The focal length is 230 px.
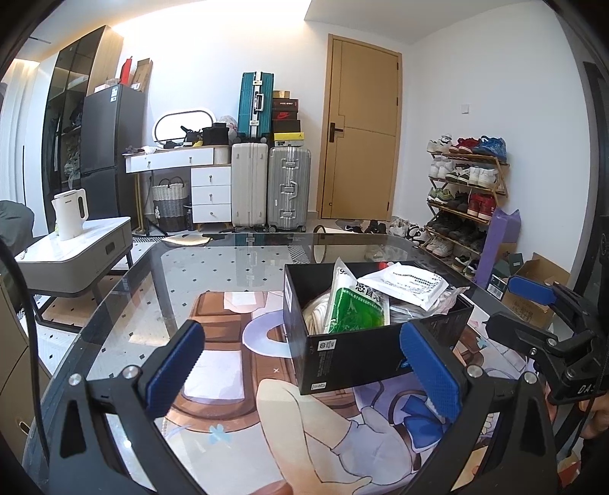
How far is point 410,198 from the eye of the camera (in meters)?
2.310

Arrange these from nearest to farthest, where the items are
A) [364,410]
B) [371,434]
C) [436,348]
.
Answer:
[436,348] → [371,434] → [364,410]

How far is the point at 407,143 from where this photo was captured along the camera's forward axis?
2223 millimetres

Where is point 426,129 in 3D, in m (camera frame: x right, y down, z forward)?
(1.228, -1.234, 1.859)

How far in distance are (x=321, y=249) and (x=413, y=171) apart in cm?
216.4

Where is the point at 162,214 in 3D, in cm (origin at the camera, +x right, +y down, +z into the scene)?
(-126.7, -35.1, 181.4)

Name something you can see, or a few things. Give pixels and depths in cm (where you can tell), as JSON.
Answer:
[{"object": "kettle", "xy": [70, 219]}, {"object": "shoe rack", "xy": [464, 198], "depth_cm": 139.5}, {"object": "white packet", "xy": [409, 286], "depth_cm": 21.9}, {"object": "glass table", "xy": [160, 297]}, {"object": "black cardboard box", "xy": [365, 354], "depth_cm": 17.0}, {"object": "green packet", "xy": [356, 310], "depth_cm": 18.2}]

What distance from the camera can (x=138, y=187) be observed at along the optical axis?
5.709 ft

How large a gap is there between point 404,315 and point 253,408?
0.520 ft

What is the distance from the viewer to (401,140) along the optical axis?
2.309 metres

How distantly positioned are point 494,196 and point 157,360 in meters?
1.672

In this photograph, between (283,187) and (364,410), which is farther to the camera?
(283,187)

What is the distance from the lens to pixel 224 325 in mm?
256

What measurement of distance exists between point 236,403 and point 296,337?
8.0cm

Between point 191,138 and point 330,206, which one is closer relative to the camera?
point 191,138

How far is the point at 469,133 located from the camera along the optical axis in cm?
135.7

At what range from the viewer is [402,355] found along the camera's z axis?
184mm

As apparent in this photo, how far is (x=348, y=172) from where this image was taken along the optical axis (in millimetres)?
2393
